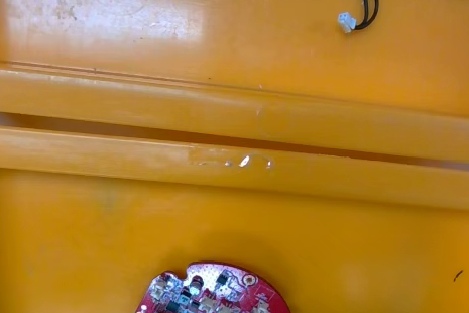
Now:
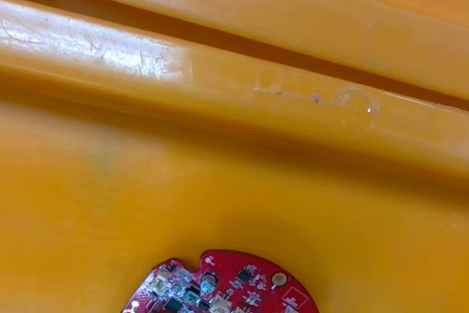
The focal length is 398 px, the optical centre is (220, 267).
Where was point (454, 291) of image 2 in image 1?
[403, 275]
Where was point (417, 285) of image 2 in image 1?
[369, 273]
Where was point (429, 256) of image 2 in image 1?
[375, 249]
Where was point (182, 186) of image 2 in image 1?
[168, 216]
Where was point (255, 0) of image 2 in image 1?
[178, 108]
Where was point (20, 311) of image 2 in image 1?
out of view
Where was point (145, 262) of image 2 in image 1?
[148, 274]
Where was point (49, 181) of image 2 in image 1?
[71, 223]
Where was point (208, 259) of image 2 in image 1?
[192, 269]
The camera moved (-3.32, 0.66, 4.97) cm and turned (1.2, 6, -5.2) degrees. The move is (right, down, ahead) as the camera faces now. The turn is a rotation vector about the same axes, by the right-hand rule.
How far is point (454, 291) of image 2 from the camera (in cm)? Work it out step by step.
Match in image 1: (403, 275)
Lens distortion: small
Corrected for the turn = (403, 275) rotated by (-1.2, -6, 5.2) degrees = (353, 297)
Shift in x = 353 - 454 = -101 px
Pixels from centre = 353 - 220 = 133 px
Depth = (focal length * move right - pixels from centre * move ahead) / shift = (398 * (-3.32) - 133 * 4.97) / (-101) = (-1321.36 - 661.01) / (-101) = -1982.37 / (-101) = 19.6 cm
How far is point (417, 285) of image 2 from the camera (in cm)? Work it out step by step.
Match in image 1: (369, 273)
Lens distortion: small
Corrected for the turn = (369, 273) rotated by (-1.2, -6, 5.2) degrees = (322, 292)
Shift in x = 322 - 417 = -95 px
Pixels from centre = 322 - 220 = 102 px
Depth = (focal length * move right - pixels from centre * move ahead) / shift = (398 * (-3.32) - 102 * 4.97) / (-95) = (-1321.36 - 506.94) / (-95) = -1828.3 / (-95) = 19.2 cm
